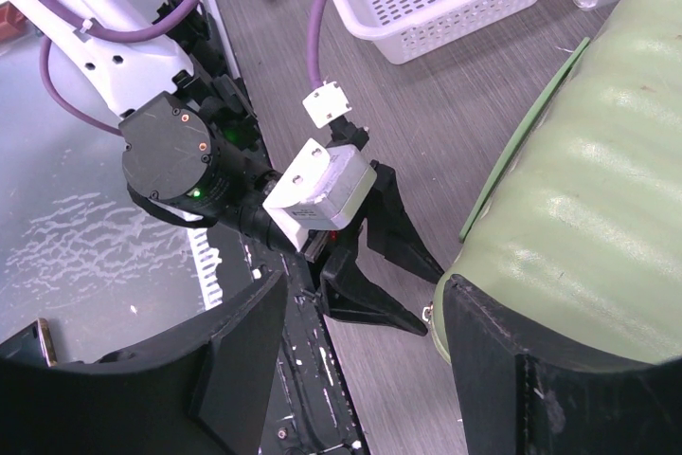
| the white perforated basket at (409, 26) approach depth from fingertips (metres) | 0.329 |
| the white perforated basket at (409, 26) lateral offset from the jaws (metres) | right 0.043 |
